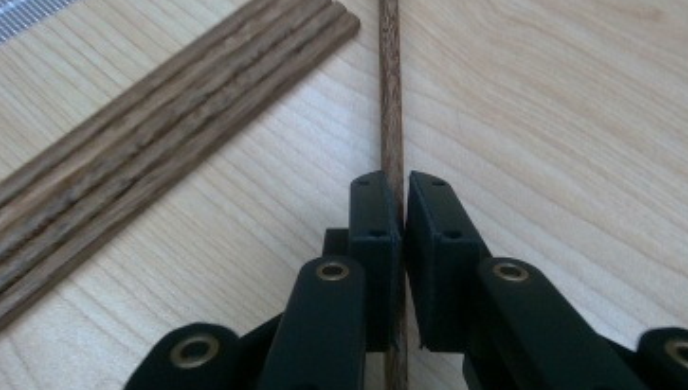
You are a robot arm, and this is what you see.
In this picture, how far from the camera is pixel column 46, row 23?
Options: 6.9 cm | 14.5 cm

14.5 cm

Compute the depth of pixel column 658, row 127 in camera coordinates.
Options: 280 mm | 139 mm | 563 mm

139 mm

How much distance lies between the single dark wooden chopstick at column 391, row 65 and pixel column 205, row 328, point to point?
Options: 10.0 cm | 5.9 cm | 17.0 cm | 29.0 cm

10.0 cm

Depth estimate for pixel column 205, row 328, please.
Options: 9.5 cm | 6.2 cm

6.2 cm

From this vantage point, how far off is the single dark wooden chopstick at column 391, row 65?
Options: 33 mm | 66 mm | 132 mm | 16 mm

132 mm

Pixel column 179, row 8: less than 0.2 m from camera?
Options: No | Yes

Yes

